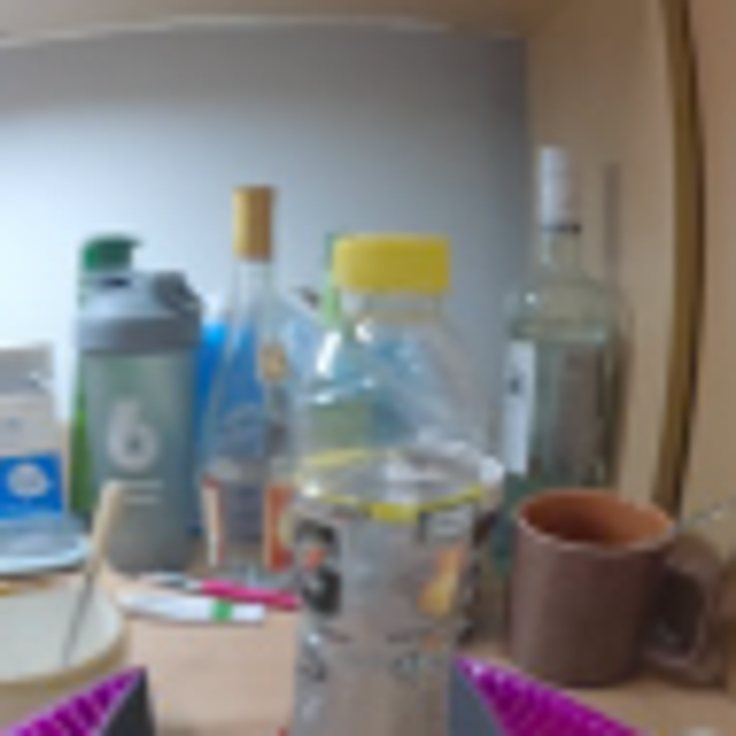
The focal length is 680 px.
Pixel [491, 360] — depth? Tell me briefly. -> It's roughly 30.3 inches from the lens.
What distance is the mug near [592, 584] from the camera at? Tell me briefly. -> I'd say 13.1 inches.
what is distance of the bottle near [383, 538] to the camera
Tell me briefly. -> I'd say 8.3 inches.
